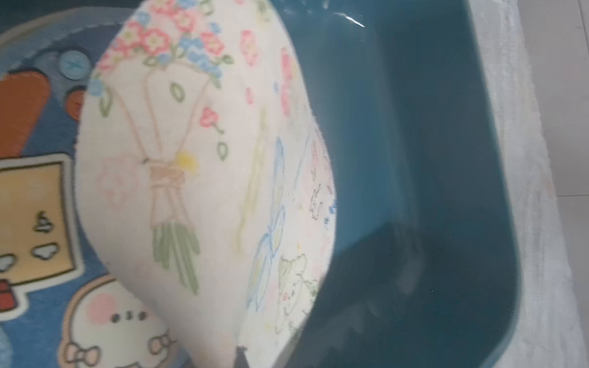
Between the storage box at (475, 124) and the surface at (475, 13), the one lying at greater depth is the surface at (475, 13).
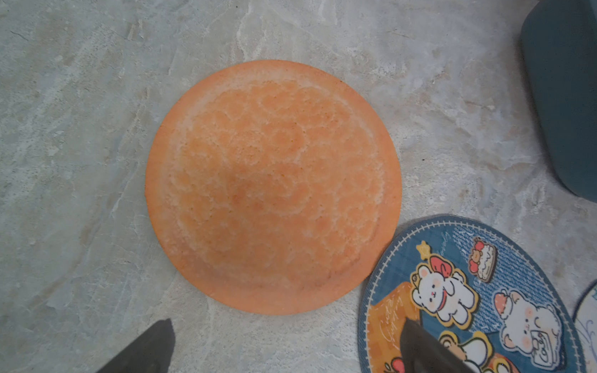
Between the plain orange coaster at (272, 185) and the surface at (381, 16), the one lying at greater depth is the surface at (381, 16).
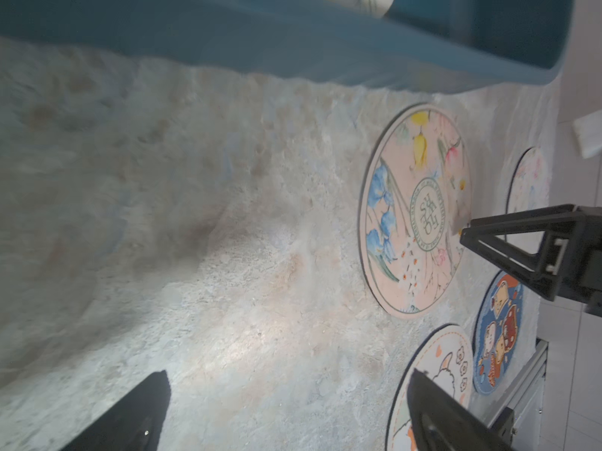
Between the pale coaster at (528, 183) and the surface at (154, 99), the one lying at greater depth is the pale coaster at (528, 183).
